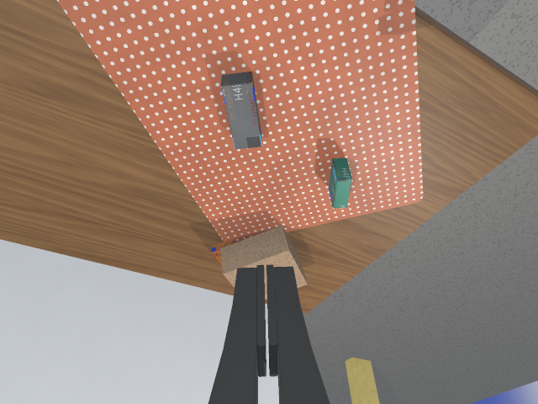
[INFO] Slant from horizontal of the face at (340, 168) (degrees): 90
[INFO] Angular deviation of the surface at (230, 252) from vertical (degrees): 0
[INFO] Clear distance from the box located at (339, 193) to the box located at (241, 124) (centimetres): 10
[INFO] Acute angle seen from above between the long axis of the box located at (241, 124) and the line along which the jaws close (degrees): 84
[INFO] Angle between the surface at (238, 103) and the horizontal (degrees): 0
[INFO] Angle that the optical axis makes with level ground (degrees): 43
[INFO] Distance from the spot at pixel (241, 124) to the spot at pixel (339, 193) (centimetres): 15
